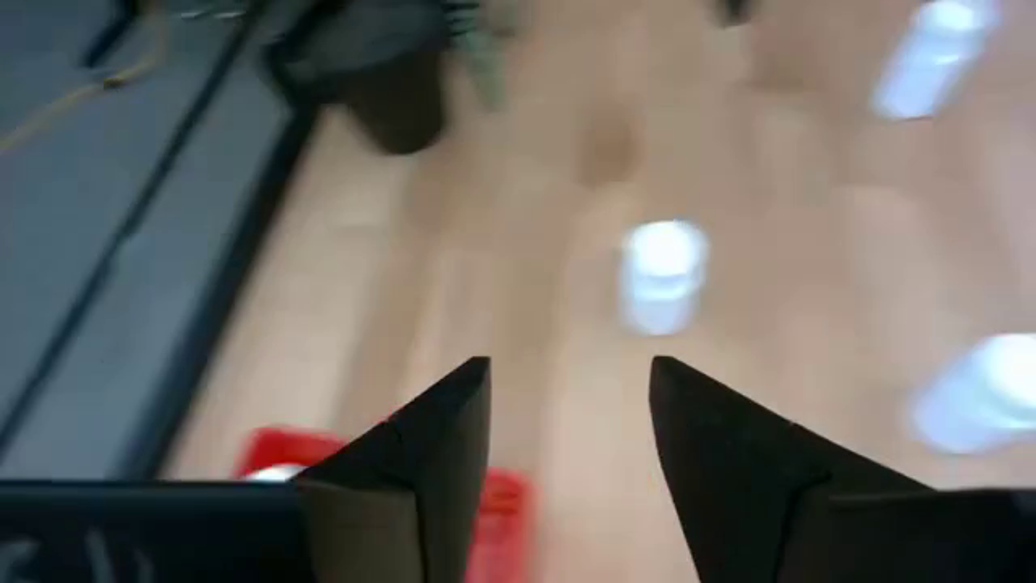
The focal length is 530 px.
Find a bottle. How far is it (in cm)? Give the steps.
Pixel: (941, 47)
Edges: (905, 39), (964, 73)
Apparent size = sqrt((964 - 905)^2 + (73 - 39)^2) = 68 px
Physical size ≈ 4.5 cm
Distance = focal length * physical size / apparent size = 530 * 4.5 / 68 = 35.1 cm
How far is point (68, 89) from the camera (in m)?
2.083
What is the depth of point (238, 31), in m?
2.116
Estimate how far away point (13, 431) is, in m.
1.337
